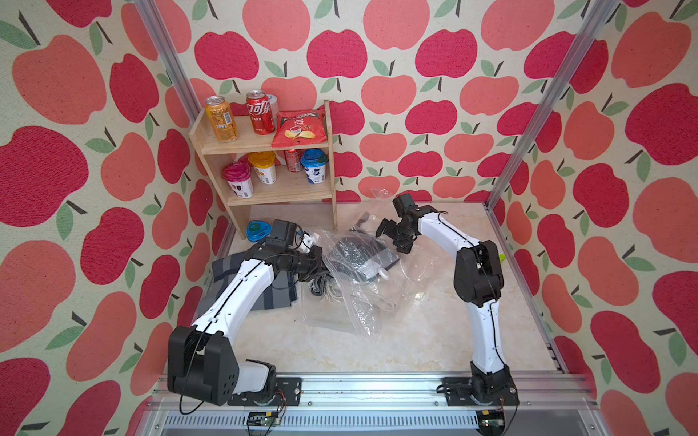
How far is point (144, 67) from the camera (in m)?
0.718
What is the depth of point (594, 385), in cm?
74.1
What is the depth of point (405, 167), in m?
1.137
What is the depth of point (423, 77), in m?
0.872
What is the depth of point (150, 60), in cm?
73.5
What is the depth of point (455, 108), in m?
0.948
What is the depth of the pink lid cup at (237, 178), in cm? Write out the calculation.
Edges: (224, 179), (250, 177)
Physical size ≈ 8.5 cm
Size in pixels = sqrt((250 - 224)^2 + (179 - 177)^2) = 26 px
Focal length ≈ 270 px
Distance from the camera = focal length * physical size / size in pixels = 270 * 8.5 / 26 = 88.3 cm
